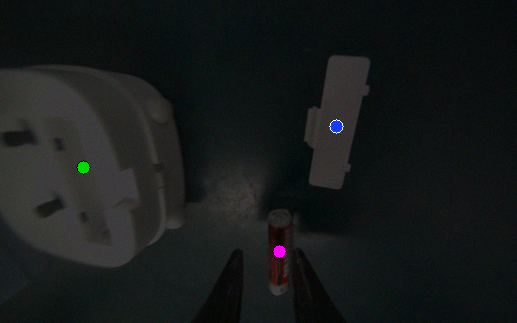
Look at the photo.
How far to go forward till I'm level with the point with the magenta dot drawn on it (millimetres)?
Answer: 6 mm
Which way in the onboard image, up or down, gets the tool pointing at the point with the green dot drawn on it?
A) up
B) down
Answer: A
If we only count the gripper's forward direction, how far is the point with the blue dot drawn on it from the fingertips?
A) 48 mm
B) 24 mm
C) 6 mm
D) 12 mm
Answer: B
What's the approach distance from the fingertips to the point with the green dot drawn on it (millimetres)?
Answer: 6 mm
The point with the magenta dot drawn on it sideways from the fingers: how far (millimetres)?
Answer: right: 9 mm
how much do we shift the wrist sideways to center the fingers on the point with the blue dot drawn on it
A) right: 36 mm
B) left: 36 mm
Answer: A
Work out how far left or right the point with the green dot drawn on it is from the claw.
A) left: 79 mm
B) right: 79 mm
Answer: A
